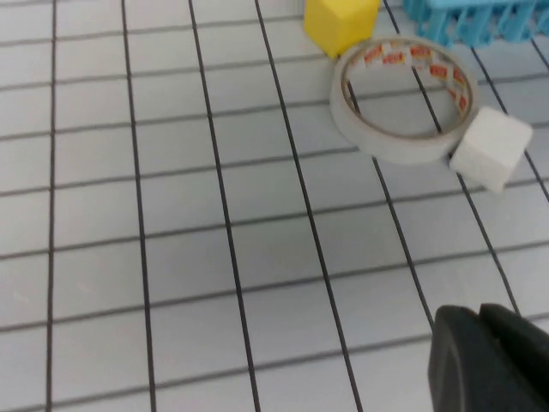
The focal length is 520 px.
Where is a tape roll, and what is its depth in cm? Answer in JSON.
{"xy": [424, 56], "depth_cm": 36.9}
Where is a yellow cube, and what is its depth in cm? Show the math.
Location: (336, 23)
Opposite edges: (304, 29), (372, 29)
Apparent span = 372 - 304 = 68 px
Real span ≈ 4.9 cm
Depth = focal length * real span / apparent span = 520 * 4.9 / 68 = 37.5 cm
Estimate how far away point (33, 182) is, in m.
0.32
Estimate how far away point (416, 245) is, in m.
0.31
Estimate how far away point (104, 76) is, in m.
0.36
